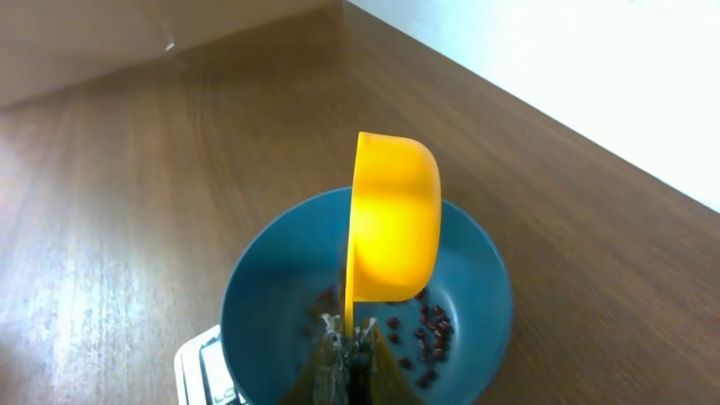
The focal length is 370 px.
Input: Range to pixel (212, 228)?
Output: Its depth is about 41.0 centimetres.
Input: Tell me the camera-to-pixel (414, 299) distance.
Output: Looks like 27.3 centimetres.
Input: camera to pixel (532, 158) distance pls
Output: Roughly 41.8 centimetres from the viewpoint.
